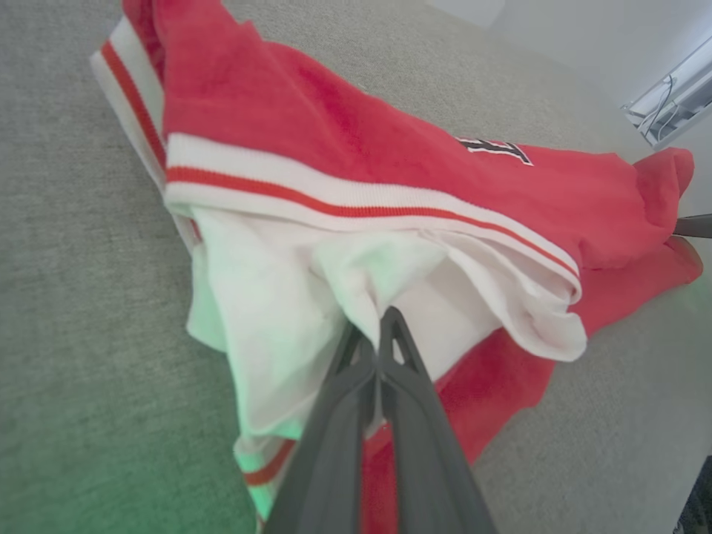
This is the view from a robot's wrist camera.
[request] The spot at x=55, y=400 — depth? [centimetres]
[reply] 9.7 centimetres
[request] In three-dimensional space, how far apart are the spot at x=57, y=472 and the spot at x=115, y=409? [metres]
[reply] 0.018 metres
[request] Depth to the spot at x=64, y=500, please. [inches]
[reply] 3.5 inches
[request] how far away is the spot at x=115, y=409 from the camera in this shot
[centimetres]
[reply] 10.1 centimetres
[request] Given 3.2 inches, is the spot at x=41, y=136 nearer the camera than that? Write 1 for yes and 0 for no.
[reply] 0
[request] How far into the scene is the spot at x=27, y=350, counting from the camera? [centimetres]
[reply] 9.9 centimetres
